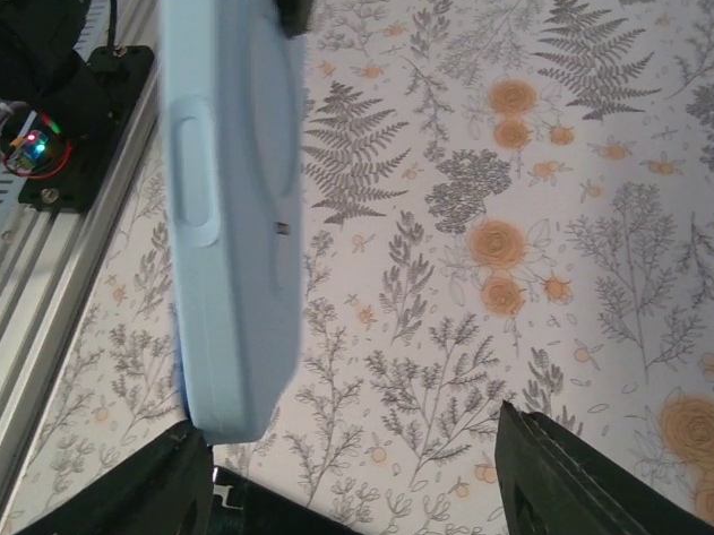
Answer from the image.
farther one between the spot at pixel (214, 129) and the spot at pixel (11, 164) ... the spot at pixel (11, 164)
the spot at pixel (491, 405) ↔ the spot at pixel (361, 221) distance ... 0.170 m
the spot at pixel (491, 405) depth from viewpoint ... 0.316 m
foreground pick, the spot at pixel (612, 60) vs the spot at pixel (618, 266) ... the spot at pixel (618, 266)
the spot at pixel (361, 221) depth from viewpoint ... 0.390 m
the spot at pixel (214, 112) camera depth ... 0.088 m
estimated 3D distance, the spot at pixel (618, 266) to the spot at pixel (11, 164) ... 0.516 m
